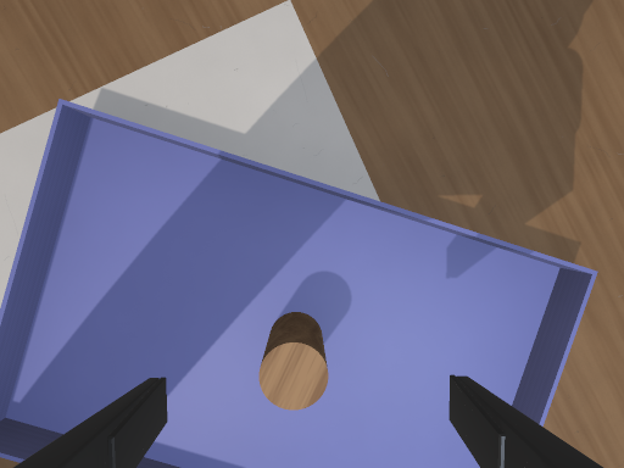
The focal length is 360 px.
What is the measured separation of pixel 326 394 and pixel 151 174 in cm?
16.3

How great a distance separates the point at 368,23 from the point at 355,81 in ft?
0.11

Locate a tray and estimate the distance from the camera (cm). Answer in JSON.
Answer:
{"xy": [215, 285], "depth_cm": 21.2}

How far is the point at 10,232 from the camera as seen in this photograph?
210 mm

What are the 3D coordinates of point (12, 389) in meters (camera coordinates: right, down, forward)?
(-0.174, 0.090, 0.211)

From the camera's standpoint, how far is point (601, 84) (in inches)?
8.42

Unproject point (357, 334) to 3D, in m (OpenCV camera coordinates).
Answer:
(0.027, 0.059, 0.215)

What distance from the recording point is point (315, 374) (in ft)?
0.54

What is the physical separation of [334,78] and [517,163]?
11.9cm

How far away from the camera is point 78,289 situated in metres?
0.21

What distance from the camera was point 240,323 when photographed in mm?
213

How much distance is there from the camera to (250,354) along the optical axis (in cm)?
21.4

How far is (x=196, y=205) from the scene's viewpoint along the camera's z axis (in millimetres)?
209

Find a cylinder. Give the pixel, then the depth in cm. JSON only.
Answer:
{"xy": [294, 362], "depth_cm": 16.3}

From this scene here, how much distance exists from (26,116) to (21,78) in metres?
0.02

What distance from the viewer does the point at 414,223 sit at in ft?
0.70
